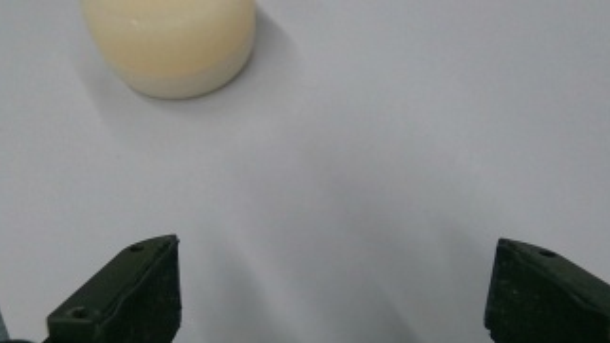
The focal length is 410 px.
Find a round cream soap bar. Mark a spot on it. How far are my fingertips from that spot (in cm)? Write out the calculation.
Where the fingertips would meet: pixel (325, 258), depth ≈ 11.2 cm
Round cream soap bar: pixel (171, 44), depth ≈ 14.3 cm
Ahead = object depth - fingertip depth = 14.3 - 11.2 = 3.1 cm
Right of the fingertips ≈ -5.1 cm
Down from the fingertips ≈ -7.2 cm
Total distance = √(ahead² + right² + down²) = √(3.1² + (-5.1)² + (-7.2)²) = 9.4 cm
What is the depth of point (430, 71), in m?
0.17
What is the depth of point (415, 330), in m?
0.12
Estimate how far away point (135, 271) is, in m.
0.07
